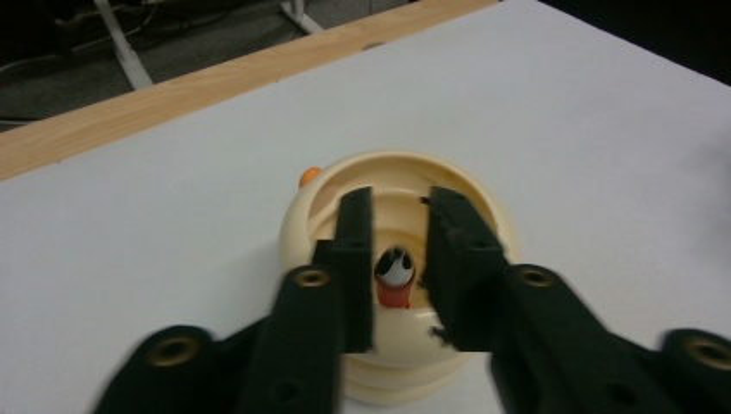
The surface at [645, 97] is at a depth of 38.9 cm.
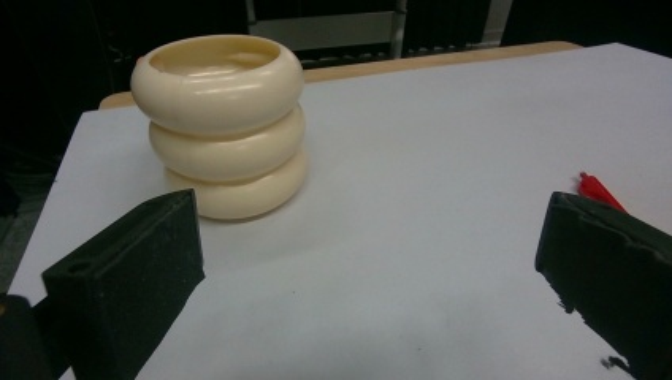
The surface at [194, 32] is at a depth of 150.2 cm.
